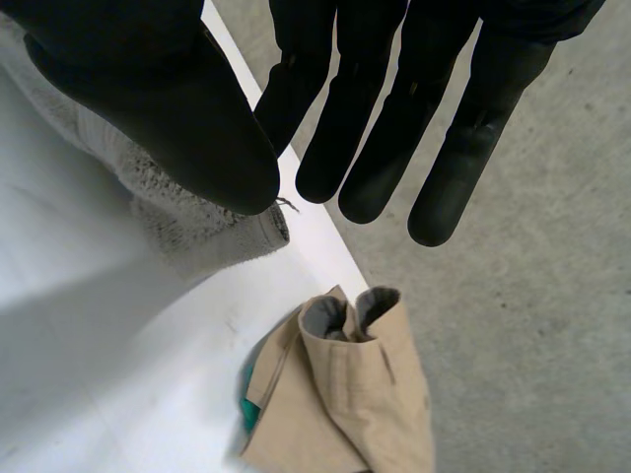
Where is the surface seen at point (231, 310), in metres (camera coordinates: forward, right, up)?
(0.421, -0.088, -0.084)

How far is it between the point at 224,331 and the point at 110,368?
125mm

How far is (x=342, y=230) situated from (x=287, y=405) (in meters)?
0.464

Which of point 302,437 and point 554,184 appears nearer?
point 302,437

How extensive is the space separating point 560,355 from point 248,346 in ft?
1.822

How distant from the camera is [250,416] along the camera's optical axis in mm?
363

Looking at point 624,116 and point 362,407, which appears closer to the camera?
point 362,407

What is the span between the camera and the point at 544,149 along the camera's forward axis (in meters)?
0.596

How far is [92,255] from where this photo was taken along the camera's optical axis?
0.319 m

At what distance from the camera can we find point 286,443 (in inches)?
12.41

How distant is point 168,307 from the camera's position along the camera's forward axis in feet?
1.173

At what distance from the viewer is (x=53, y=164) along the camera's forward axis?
0.327 metres

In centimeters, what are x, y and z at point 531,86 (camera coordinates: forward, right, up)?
(58.2, 33.2, 22.3)

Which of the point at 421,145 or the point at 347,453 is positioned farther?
the point at 421,145

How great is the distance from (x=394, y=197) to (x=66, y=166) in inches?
20.41

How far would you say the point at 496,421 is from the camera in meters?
0.733

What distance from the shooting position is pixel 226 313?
414mm

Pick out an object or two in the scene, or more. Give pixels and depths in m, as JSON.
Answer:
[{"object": "teal cloth", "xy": [251, 404], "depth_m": 0.361}, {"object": "tan garment", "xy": [356, 393], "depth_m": 0.309}]
